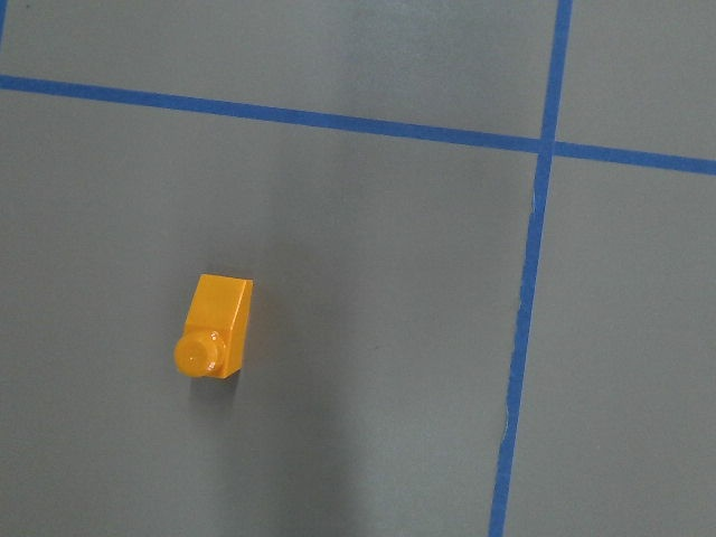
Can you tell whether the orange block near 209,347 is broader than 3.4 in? no
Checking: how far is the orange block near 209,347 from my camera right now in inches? 12.3 in
